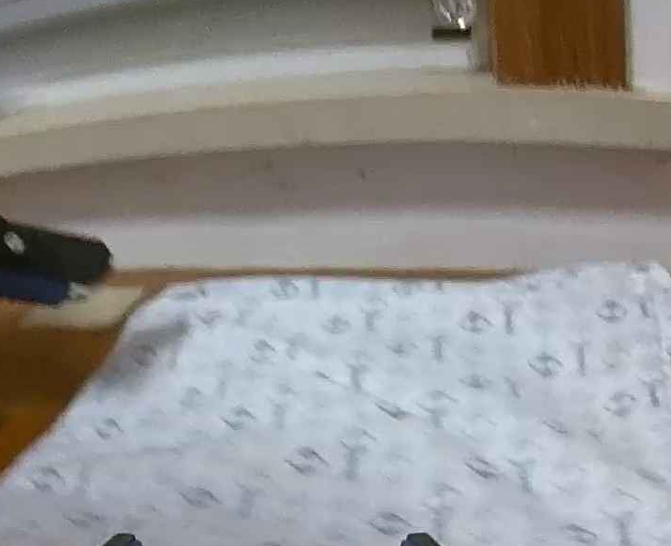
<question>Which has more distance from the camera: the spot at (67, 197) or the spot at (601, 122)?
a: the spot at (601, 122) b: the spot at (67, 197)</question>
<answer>b</answer>
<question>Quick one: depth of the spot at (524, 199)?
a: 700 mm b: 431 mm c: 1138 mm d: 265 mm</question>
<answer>b</answer>
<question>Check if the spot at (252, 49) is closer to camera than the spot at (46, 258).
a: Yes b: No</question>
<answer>b</answer>
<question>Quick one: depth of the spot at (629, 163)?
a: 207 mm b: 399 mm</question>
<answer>b</answer>
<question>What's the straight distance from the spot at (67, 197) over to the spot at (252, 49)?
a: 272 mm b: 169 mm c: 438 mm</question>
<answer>b</answer>
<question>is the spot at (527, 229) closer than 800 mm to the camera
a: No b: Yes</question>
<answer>b</answer>
